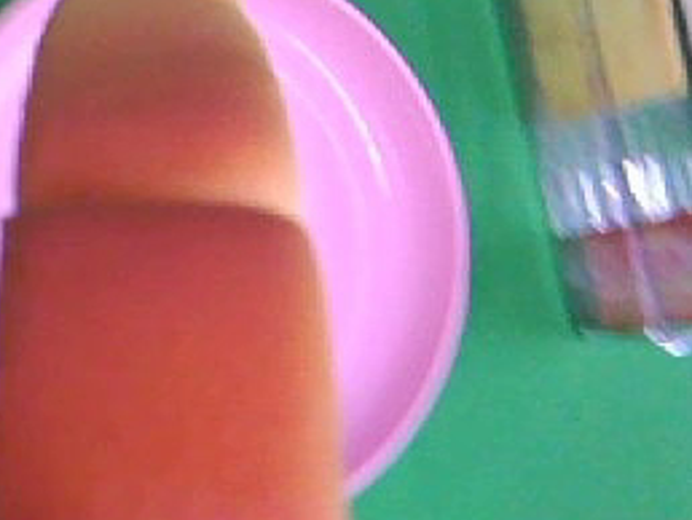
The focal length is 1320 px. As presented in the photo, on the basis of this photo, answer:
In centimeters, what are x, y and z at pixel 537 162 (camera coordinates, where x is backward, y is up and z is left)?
(-57.0, 4.1, -7.8)

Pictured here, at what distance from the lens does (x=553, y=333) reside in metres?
0.566

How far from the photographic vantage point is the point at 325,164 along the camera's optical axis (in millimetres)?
501

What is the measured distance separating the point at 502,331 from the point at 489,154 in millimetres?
72

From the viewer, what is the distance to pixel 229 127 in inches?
3.16

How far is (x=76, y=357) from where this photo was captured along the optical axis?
66 mm

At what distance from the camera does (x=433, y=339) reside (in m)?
0.496

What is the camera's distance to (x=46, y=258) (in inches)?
2.71

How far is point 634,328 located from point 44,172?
0.481 metres

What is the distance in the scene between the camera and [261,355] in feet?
0.223

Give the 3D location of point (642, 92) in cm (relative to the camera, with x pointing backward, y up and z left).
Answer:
(-51.0, 6.1, -10.7)

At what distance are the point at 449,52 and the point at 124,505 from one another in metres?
0.500

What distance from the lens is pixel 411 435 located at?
51.9 centimetres

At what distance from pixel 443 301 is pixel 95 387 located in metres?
0.437

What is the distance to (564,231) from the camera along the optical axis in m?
0.568

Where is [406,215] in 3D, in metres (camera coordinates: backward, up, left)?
(-0.509, 0.017, -0.022)

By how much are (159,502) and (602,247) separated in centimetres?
49.6
